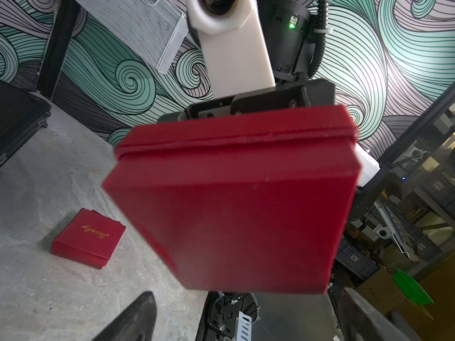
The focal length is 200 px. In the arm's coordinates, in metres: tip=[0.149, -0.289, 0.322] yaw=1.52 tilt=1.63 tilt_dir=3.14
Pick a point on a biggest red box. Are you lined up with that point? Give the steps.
Biggest red box: pixel (234, 190)
Spot straight below the gripper: below the image
Error right in the image ≈ -0.035 m
Error up in the image ≈ -0.006 m, after correcting for the viewing angle (in raw pixels, the point is above the landing spot)
Image right, in the arm's axes = (cos(yaw), sin(yaw)) = (cos(1.52), sin(1.52)) = (0.051, 0.999)
Image up, in the arm's axes = (-sin(yaw), cos(yaw)) = (-0.999, 0.051)
Move = error right × image right + error up × image up = -0.035 × (0.051, 0.999) + (-0.006) × (-0.999, 0.051) = (0.004, -0.035) m
Goal = tip + move = (0.149, -0.289) + (0.004, -0.035) = (0.153, -0.324) m
Length of the move = √(0.004² + (-0.035)²) = 0.035 m
Lined up (within 0.02 m)? 0.035 ≥ 0.02, so no
